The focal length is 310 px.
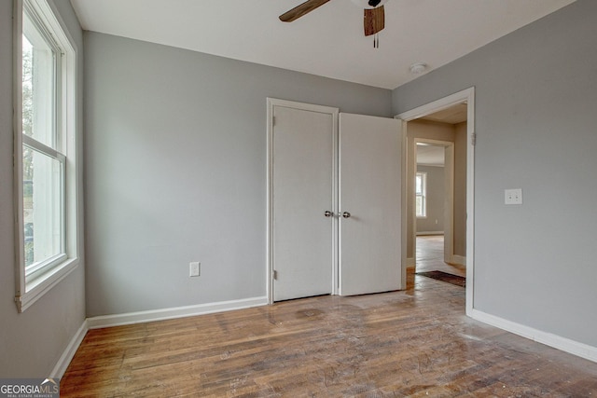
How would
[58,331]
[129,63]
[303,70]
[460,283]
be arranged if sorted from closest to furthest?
[58,331], [129,63], [303,70], [460,283]

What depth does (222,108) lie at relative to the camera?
2943mm

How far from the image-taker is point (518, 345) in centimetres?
225

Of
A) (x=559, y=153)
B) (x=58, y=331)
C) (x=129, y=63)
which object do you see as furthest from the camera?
(x=129, y=63)

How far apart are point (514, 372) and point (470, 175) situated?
1590mm

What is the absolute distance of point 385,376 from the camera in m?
1.84

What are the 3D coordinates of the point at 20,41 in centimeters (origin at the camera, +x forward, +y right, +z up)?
(137, -122, 69)

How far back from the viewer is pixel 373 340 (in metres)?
2.31

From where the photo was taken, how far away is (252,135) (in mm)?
3059

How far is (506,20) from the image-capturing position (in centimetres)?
235

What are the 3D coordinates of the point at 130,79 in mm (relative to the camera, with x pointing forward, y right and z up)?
(2641, -1431, 1015)

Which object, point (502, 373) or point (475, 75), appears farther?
point (475, 75)

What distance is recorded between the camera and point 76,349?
215 centimetres

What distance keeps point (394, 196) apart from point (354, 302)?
1.28 metres

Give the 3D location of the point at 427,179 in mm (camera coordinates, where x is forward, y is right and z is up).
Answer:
(10430, 4338, 658)

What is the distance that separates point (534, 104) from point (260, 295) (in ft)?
9.33

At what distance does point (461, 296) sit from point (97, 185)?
3723mm

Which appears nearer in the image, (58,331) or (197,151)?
(58,331)

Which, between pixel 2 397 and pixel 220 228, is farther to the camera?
pixel 220 228

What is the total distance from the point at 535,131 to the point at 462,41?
0.97 m

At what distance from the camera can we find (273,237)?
313 cm

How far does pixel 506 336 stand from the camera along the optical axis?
241cm

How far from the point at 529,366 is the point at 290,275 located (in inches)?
78.9
